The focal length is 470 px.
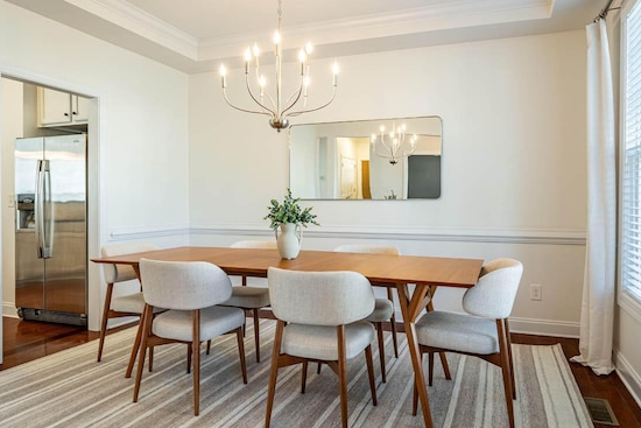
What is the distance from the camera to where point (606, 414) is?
2.46 metres

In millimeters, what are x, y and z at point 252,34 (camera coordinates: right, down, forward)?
(-619, -1628, 4272)

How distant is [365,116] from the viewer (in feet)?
14.3

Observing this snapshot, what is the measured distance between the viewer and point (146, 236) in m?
4.47

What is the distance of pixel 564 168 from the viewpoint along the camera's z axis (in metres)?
3.82

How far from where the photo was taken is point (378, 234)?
171 inches

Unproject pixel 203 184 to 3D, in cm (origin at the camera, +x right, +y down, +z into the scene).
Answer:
(-125, -31, 503)

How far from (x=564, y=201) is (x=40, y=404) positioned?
387 centimetres

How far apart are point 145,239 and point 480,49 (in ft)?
11.4

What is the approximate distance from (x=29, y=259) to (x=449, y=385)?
3846mm

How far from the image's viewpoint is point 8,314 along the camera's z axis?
4.60 meters

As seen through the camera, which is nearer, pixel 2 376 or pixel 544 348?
pixel 2 376

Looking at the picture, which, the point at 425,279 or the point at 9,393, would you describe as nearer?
the point at 425,279

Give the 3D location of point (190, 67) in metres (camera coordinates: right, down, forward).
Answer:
(-1.31, -1.48, 4.75)

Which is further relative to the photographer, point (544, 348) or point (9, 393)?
point (544, 348)

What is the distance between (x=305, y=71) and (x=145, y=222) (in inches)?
82.7

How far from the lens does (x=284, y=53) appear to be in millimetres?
4351

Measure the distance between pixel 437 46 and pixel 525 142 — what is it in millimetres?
1118

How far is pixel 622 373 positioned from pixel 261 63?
12.7 feet

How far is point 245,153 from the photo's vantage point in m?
4.84

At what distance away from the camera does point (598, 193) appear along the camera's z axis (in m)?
3.15

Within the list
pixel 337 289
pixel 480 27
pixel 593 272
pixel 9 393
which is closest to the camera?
pixel 337 289

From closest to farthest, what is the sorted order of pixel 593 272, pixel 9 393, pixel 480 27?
1. pixel 9 393
2. pixel 593 272
3. pixel 480 27
